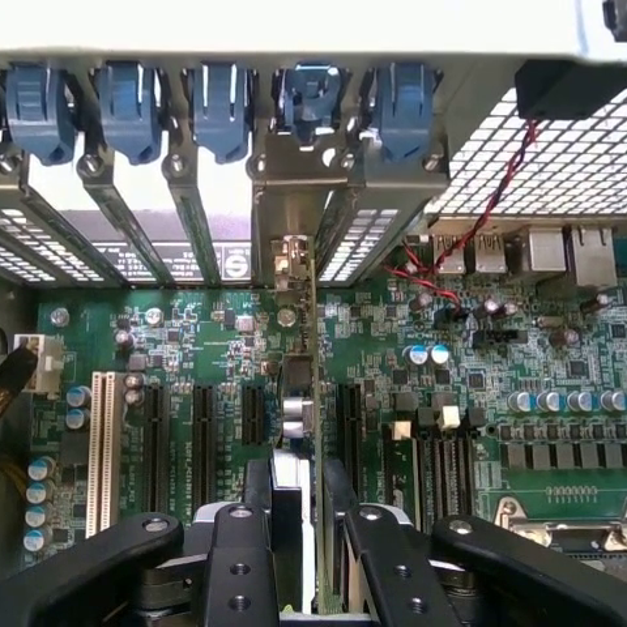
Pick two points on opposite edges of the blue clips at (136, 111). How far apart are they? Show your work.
Actual size ≈ 1.2 cm
Opposite edges: (100, 115), (158, 110)
Size in the image = √((158 - 100)² + (115 - 110)²) = 58 px
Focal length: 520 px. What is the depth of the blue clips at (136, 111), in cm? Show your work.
Distance from the camera = focal length · actual size / size in the image = 520 · 1.2 / 58 = 10.8 cm
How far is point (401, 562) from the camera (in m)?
0.09
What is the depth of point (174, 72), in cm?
11.0
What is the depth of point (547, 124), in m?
0.13
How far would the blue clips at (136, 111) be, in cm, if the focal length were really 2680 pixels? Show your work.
Distance from the camera = focal length · actual size / size in the image = 2680 · 1.2 / 58 = 55.4 cm
